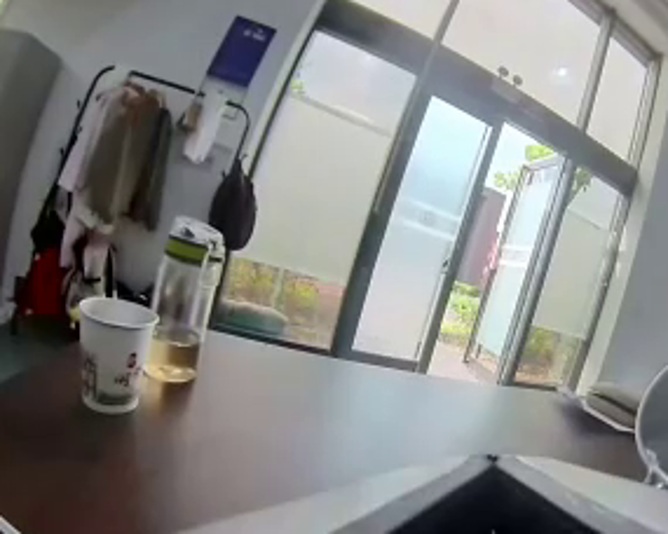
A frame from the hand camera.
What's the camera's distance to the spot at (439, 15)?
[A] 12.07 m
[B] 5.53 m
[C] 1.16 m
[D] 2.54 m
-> [D] 2.54 m
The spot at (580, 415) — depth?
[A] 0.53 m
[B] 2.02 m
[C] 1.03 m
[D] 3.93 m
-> [A] 0.53 m
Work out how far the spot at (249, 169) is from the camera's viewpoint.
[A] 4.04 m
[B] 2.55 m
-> [B] 2.55 m
